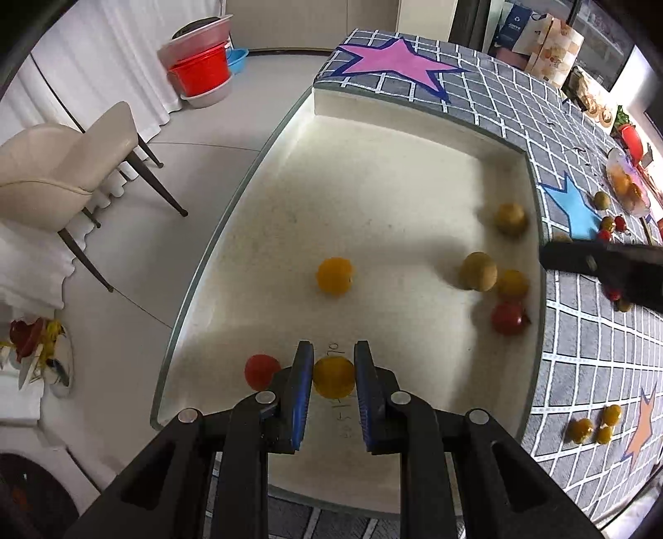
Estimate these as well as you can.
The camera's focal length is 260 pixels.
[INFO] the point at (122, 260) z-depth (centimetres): 78.4
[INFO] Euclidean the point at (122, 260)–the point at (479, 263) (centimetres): 116.0
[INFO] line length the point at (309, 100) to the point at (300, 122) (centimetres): 2.6
